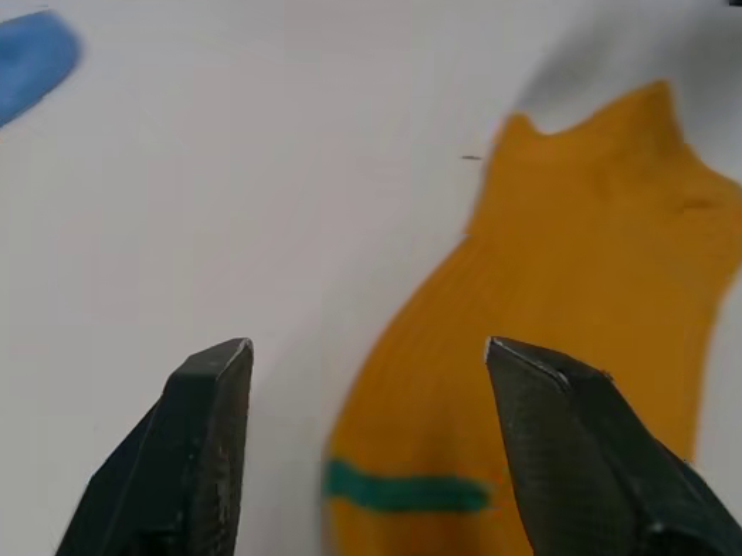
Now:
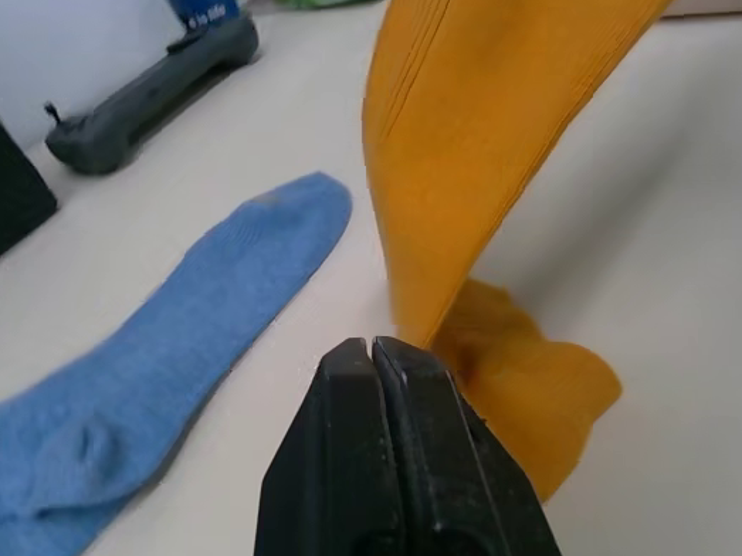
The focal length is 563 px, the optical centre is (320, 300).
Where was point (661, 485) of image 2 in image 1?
[305, 307]
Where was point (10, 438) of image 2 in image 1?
out of view
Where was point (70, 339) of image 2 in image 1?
out of view
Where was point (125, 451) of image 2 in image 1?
out of view
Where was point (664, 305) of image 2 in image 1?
[342, 179]
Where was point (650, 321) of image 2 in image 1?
[328, 189]
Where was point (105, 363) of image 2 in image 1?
out of view
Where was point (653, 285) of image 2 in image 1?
[337, 164]
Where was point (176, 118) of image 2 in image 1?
out of view
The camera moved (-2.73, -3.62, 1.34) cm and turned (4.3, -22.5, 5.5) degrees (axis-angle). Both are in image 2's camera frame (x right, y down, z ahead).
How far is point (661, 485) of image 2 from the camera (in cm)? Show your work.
Match in image 1: (305, 307)
Lens distortion: small
Corrected for the turn = (305, 307) rotated by (-4.3, 22.5, -5.5) degrees = (539, 342)
Parallax in y = 342 - 485 = -143 px
Pixels from centre = 342 - 300 = 42 px
Depth = (focal length * move down - pixels from centre * move ahead) / parallax = (563 * (-3.62) - 42 * 1.34) / (-143) = (-2038.06 - 56.28) / (-143) = -2094.34 / (-143) = 14.6 cm
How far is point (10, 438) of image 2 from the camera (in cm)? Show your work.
Match in image 1: out of view, so can't triangulate
Estimated depth ~ 22.0 cm
